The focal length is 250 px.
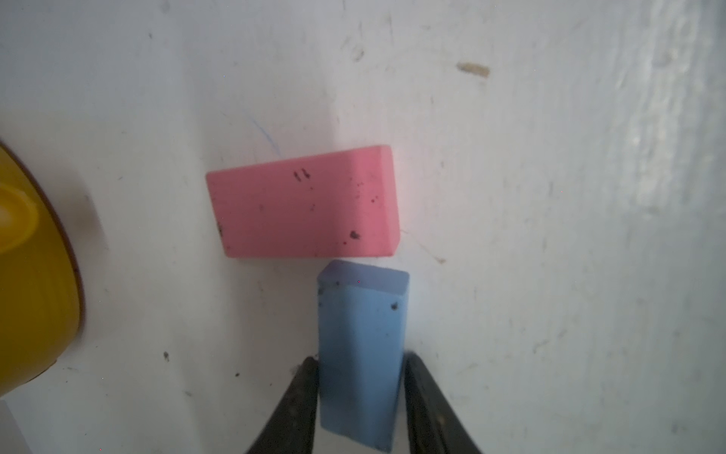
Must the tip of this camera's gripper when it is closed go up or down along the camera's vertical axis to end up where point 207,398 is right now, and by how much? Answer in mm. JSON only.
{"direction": "down", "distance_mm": 40}

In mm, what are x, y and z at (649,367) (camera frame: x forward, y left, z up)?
(71, -81, -38)

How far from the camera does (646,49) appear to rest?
56 mm

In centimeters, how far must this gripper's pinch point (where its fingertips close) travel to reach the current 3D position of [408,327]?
2.3

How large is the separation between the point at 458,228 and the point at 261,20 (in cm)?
8.5

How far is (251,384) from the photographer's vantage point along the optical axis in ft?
0.411

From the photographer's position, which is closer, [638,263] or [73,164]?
[638,263]

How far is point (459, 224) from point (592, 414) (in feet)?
0.228

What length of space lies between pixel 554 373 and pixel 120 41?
0.620ft

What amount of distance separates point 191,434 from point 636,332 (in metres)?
0.217

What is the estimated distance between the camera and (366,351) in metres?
0.081

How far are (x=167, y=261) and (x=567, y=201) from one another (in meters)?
0.157

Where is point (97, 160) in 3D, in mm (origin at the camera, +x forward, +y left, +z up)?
(118, 122, 26)

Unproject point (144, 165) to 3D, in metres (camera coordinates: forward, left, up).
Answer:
(0.110, 0.093, 0.023)

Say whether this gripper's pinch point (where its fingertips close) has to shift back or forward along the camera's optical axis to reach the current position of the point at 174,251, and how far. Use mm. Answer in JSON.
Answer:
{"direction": "forward", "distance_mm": 22}

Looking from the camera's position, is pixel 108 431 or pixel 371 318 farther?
pixel 108 431

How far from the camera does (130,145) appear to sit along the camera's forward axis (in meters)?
0.109

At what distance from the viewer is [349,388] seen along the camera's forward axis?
86 mm

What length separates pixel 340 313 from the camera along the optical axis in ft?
0.264

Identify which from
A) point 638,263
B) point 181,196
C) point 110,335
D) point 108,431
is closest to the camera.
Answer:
point 638,263

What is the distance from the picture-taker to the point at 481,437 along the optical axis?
0.306 ft

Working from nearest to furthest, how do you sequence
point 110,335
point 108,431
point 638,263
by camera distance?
point 638,263 → point 110,335 → point 108,431

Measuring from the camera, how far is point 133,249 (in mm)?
126

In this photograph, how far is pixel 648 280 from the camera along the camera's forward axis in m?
0.066

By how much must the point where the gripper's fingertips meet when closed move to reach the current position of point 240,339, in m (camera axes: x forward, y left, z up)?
(0.024, 0.057, -0.001)

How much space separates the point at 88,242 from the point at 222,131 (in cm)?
11.1

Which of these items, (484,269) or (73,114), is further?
(73,114)
